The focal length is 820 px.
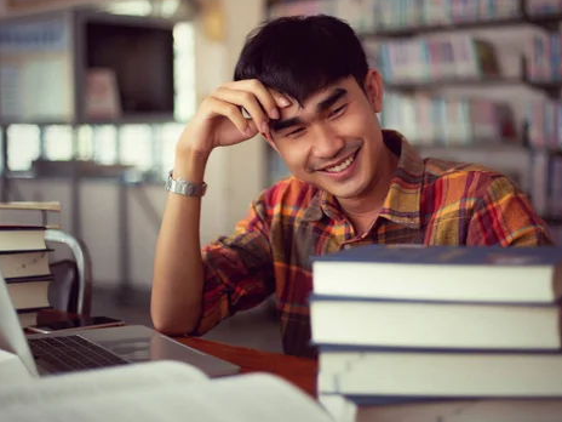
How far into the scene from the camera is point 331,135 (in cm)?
142

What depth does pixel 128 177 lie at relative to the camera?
6045 mm

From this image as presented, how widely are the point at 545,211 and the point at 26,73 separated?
494 cm

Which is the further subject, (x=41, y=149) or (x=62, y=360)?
(x=41, y=149)

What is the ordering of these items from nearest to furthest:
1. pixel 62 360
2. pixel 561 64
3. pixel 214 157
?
pixel 62 360
pixel 561 64
pixel 214 157

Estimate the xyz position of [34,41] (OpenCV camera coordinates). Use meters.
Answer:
(-2.17, -1.49, 7.25)

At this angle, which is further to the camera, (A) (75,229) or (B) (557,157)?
(A) (75,229)

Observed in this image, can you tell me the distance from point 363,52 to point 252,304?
542mm

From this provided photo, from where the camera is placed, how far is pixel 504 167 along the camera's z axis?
463 centimetres

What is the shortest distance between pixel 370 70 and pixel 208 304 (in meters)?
0.55

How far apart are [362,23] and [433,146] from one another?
0.87 m

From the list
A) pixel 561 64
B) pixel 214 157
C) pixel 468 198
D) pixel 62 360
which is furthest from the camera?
pixel 214 157

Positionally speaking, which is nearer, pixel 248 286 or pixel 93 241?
pixel 248 286

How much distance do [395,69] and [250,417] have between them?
4.23m

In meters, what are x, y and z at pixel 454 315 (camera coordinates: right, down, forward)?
(0.16, 0.09, 0.74)

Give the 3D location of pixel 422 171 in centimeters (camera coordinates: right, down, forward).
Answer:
(26, -7, 149)

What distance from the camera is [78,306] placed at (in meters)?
1.72

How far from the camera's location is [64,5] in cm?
699

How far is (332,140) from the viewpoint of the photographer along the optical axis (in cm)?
141

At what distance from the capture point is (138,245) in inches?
251

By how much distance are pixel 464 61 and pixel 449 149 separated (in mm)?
525

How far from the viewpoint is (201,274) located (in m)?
1.51

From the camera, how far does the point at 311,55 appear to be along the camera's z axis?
4.72ft
